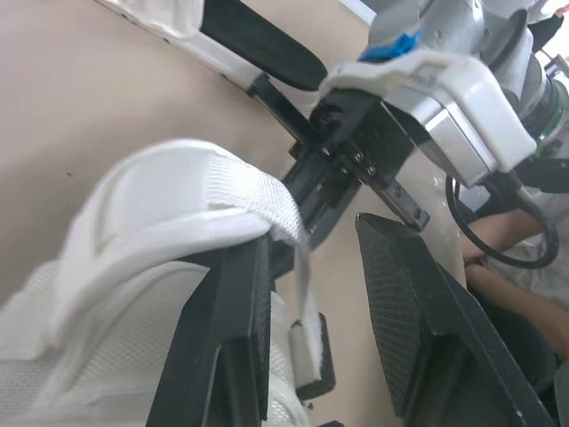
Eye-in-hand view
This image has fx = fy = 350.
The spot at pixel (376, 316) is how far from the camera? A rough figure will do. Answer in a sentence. The distance between the lens and the spot at pixel (376, 316) is 9 centimetres.
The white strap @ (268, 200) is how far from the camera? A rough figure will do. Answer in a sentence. The distance between the lens and the white strap @ (268, 200) is 8 centimetres.
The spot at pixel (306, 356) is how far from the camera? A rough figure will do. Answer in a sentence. The distance between the lens and the spot at pixel (306, 356) is 12 centimetres.
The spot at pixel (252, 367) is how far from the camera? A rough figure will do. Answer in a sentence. The distance between the lens and the spot at pixel (252, 367) is 6 centimetres.
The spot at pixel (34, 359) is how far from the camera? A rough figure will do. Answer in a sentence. The distance between the lens and the spot at pixel (34, 359) is 9 centimetres.
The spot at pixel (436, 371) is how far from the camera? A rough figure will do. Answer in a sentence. The distance between the lens and the spot at pixel (436, 371) is 6 centimetres.
